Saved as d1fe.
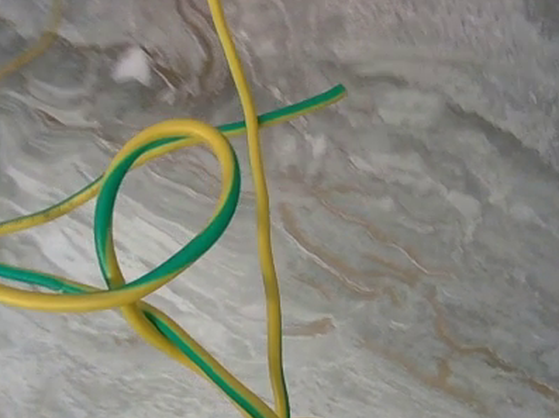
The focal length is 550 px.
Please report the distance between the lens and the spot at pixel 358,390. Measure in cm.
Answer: 19 centimetres
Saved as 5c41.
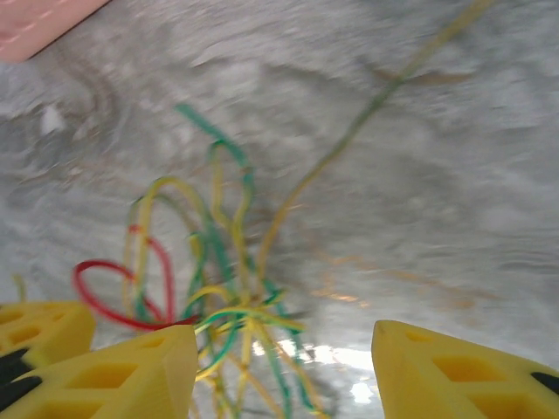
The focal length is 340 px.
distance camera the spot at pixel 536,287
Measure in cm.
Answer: 11 centimetres
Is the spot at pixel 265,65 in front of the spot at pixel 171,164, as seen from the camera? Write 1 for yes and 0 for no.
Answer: 1
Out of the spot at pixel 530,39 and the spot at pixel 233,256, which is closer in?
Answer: The spot at pixel 530,39
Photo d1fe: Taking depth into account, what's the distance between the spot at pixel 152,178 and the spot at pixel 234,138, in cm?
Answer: 4 centimetres
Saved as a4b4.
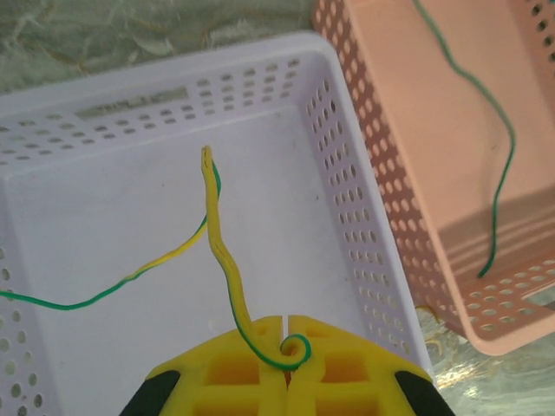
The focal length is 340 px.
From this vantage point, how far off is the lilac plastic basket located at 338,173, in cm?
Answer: 25 centimetres
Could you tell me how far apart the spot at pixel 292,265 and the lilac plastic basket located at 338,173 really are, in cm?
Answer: 8 centimetres
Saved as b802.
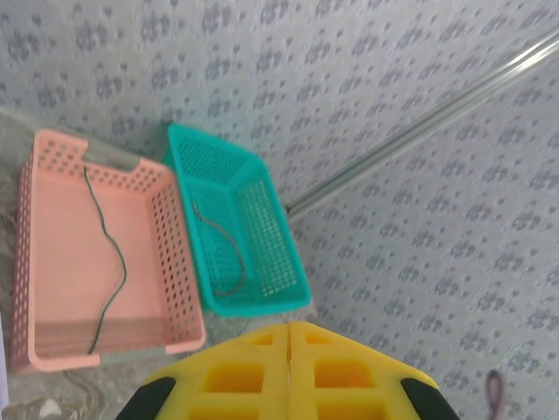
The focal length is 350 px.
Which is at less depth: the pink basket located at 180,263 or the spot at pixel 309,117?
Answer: The pink basket located at 180,263
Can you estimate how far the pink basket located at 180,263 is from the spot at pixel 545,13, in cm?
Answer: 81 centimetres
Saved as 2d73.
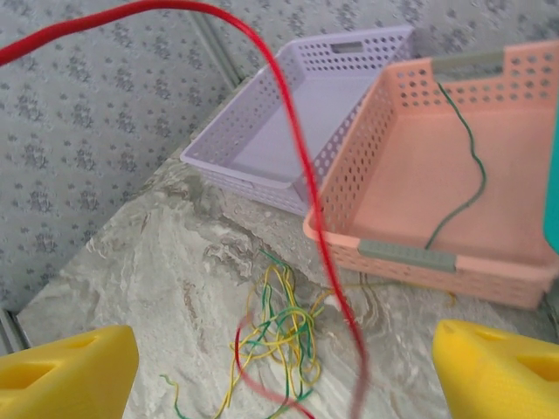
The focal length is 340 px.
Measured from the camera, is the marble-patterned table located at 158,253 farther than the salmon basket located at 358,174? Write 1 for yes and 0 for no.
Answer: 1
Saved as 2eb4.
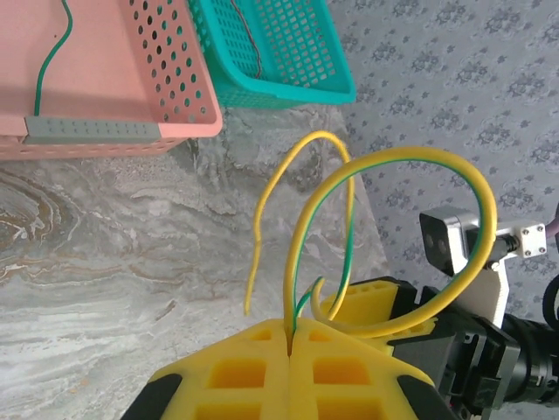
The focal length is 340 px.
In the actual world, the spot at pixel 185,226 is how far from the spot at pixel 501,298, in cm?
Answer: 26 centimetres
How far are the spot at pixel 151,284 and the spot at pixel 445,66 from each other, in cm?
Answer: 62 centimetres
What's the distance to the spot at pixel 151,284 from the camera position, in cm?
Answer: 29 centimetres
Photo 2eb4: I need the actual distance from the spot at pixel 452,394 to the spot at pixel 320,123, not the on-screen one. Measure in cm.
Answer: 48 centimetres
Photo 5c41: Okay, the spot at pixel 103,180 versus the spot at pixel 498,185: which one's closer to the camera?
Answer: The spot at pixel 498,185
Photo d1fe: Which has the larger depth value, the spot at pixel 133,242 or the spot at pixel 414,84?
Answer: The spot at pixel 133,242
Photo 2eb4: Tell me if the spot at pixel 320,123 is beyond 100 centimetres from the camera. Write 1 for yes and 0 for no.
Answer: 0
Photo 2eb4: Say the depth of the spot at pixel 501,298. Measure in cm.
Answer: 22 centimetres
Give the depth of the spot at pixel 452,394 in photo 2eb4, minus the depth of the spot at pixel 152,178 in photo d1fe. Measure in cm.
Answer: -4 centimetres
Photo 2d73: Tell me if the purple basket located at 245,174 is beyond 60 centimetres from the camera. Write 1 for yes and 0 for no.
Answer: 0
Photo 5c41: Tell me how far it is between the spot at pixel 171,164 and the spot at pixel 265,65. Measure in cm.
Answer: 7 centimetres
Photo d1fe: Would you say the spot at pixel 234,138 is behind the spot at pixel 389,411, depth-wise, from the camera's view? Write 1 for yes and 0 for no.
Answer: 1
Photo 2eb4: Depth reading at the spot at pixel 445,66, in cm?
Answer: 62 centimetres
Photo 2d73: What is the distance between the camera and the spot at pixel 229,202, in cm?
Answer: 56 centimetres
